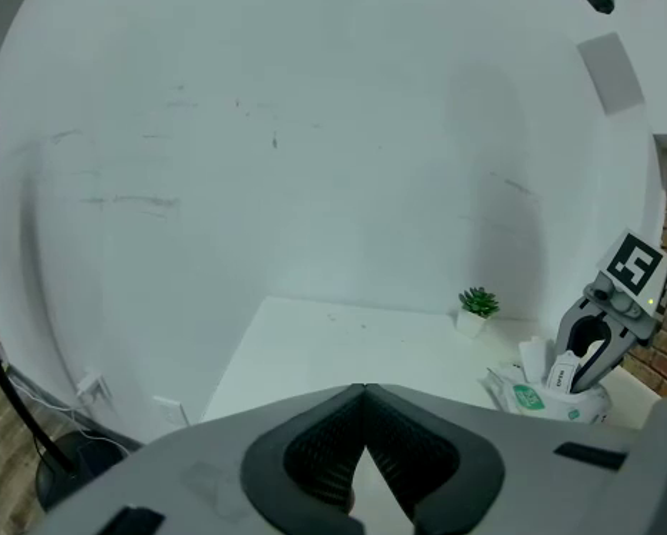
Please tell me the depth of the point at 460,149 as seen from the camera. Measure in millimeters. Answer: approximately 321mm
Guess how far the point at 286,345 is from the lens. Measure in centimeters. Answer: approximately 24.5cm
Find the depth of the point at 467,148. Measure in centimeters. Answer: approximately 32.0cm
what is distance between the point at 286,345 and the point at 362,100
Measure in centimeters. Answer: approximately 37.6cm
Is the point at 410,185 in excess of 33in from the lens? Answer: nope
